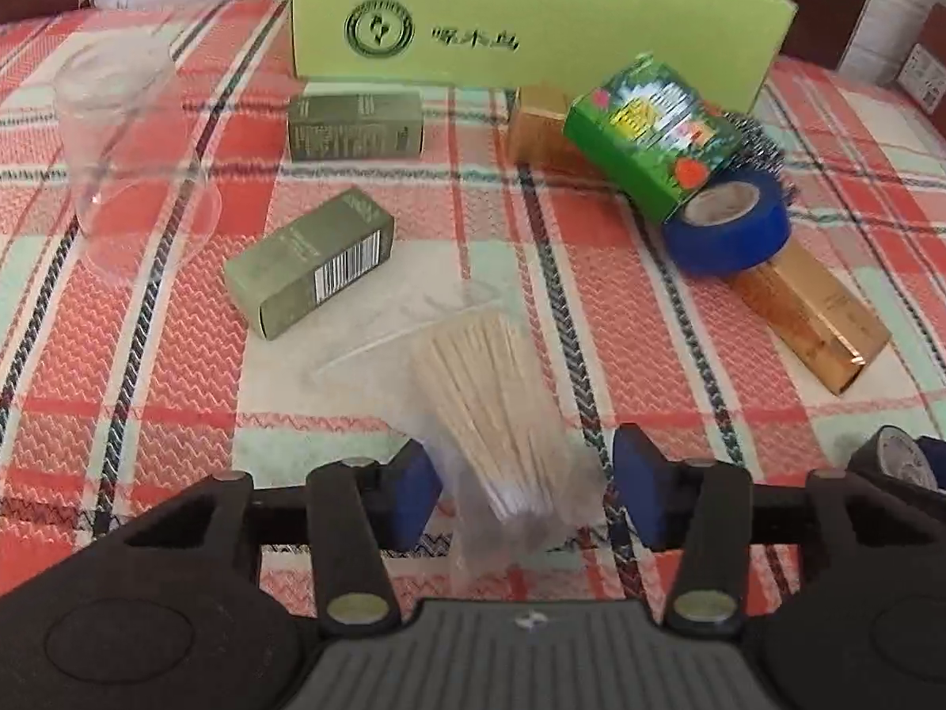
The width across the light-green box seen at [282, 277] works out to 2.9 centimetres.
